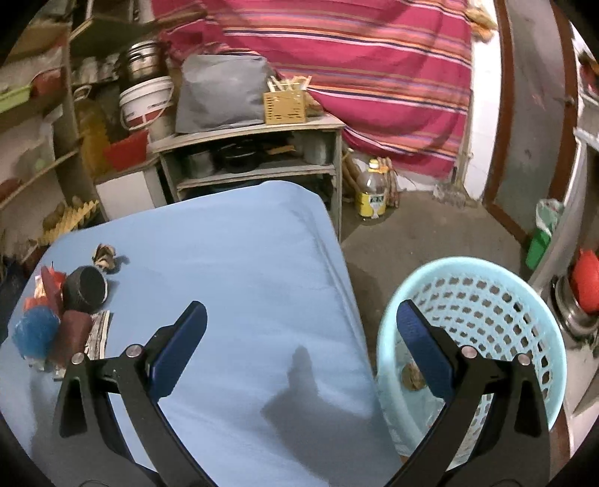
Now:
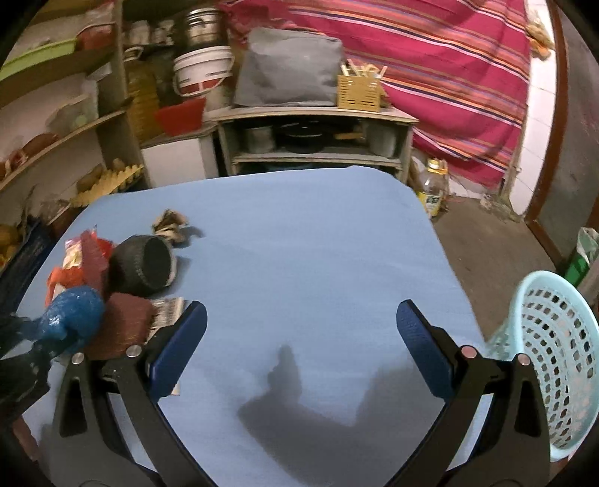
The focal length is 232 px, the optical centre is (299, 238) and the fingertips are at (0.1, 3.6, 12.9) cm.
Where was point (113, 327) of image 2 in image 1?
[66, 335]
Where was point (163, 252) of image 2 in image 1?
[98, 278]
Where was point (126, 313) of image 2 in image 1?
[74, 324]
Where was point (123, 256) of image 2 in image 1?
[69, 283]
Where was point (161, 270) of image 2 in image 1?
[96, 292]
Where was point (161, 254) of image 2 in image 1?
[97, 279]
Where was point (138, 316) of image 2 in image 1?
[81, 326]
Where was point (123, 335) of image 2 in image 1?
[72, 341]
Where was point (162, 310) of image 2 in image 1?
[96, 320]
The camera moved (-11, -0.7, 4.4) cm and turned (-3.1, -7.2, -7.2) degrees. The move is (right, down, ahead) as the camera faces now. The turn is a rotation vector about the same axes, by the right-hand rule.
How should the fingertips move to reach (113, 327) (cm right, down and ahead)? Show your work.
In image 1: (66, 335)
Lens distortion: too large to triangulate
Depth ≈ 15.1 cm
Right of the camera ≈ -17.1 cm
Down from the camera ≈ 8.2 cm
From the fingertips = (right, down, depth) − fingertips = (-17.1, 8.2, 15.1) − (0.1, 3.6, 12.9) = (-17.2, 4.6, 2.2) cm
Would closing now pinch that exact spot? no
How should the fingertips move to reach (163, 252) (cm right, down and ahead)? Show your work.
In image 1: (98, 278)
Lens distortion: too large to triangulate
Depth ≈ 22.1 cm
Right of the camera ≈ -14.8 cm
Down from the camera ≈ 1.5 cm
From the fingertips = (right, down, depth) − fingertips = (-14.8, 1.5, 22.1) − (0.1, 3.6, 12.9) = (-14.9, -2.1, 9.2) cm
Would closing now pinch that exact spot? no
